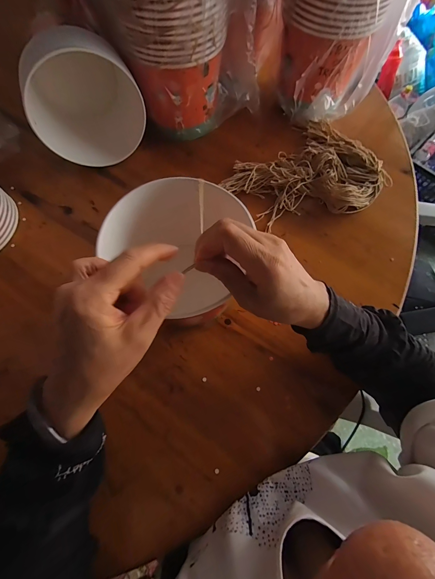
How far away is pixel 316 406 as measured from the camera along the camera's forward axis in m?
0.335

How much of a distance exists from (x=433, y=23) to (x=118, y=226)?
95.28 inches

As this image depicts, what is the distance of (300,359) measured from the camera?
35.2 centimetres

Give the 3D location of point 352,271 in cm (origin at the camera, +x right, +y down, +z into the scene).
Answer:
(21.5, -2.9, 41.0)

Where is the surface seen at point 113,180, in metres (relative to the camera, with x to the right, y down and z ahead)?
(-0.186, -0.195, 0.460)

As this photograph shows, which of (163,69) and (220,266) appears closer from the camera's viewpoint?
(220,266)

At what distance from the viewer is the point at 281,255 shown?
19.4 centimetres

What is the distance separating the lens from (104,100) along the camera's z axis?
49.1cm

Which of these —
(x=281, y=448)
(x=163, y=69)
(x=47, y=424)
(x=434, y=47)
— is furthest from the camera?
(x=434, y=47)

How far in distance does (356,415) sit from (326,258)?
0.500 metres

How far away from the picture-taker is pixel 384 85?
1420 millimetres

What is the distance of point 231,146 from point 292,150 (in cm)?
11.6

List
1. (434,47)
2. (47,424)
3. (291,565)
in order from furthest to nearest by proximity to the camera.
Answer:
(434,47)
(291,565)
(47,424)

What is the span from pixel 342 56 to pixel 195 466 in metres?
0.640

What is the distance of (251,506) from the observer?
0.270 m

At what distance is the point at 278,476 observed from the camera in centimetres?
28.7

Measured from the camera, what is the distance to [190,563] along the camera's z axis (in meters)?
0.250

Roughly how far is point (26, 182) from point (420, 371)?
645 millimetres

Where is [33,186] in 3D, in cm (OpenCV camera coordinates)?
(-32.2, -18.1, 45.2)

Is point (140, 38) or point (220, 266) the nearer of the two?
point (220, 266)

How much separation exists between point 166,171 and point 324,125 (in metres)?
0.316

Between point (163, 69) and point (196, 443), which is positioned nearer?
point (196, 443)

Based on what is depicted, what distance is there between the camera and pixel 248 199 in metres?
0.448
